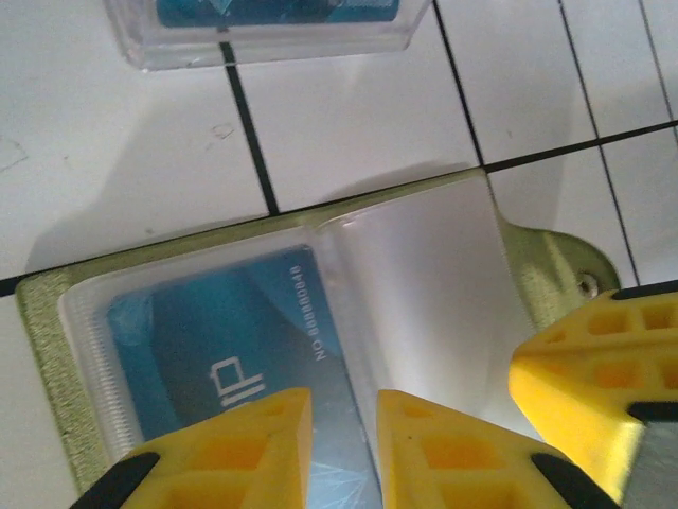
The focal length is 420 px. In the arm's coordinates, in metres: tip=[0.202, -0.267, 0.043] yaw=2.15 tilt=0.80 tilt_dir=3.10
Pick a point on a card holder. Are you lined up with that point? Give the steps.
Card holder: pixel (38, 350)
Spot straight below the gripper: (279, 389)
Error right in the picture ~ -0.061 m
Error up in the picture ~ 0.012 m
Picture right, in the arm's axes = (cos(yaw), sin(yaw)) = (cos(2.15), sin(2.15)) = (-0.547, 0.837)
Picture up, in the arm's axes = (-sin(yaw), cos(yaw)) = (-0.837, -0.547)
Move = error right * picture right + error up * picture up = -0.061 * (-0.547, 0.837) + 0.012 * (-0.837, -0.547) = (0.023, -0.058) m
Target = tip + move = (0.202, -0.267) + (0.023, -0.058) = (0.225, -0.325) m
Length of the move = sqrt(0.023**2 + (-0.058)**2) = 0.062 m
Lined up (within 0.02 m)? 0.062 >= 0.02, so no
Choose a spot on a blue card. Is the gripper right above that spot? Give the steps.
Blue card: pixel (212, 361)
Spot straight below the gripper: (279, 389)
Error right in the picture ~ -0.024 m
Error up in the picture ~ 0.009 m
Picture right, in the arm's axes = (cos(yaw), sin(yaw)) = (cos(2.15), sin(2.15)) = (-0.547, 0.837)
Picture up, in the arm's axes = (-sin(yaw), cos(yaw)) = (-0.837, -0.547)
Move = error right * picture right + error up * picture up = -0.024 * (-0.547, 0.837) + 0.009 * (-0.837, -0.547) = (0.006, -0.025) m
Target = tip + move = (0.202, -0.267) + (0.006, -0.025) = (0.208, -0.292) m
Length of the move = sqrt(0.006**2 + (-0.025)**2) = 0.026 m
Lined up (within 0.02 m)? 0.026 >= 0.02, so no
